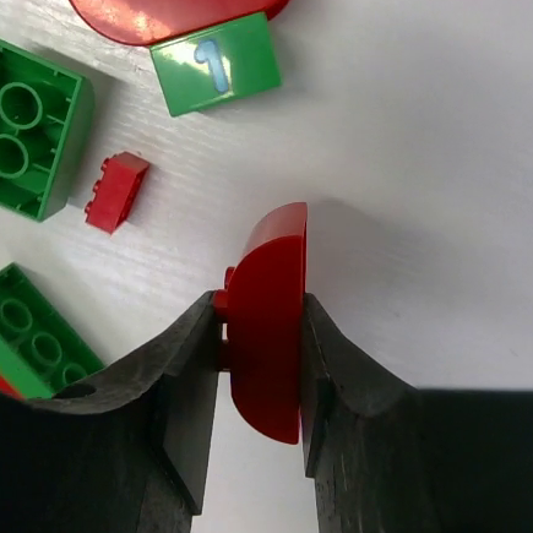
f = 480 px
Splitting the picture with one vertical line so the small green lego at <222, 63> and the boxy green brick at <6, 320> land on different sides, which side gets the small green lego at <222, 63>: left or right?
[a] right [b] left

a

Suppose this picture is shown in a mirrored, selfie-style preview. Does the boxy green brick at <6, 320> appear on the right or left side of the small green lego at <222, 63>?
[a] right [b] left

a

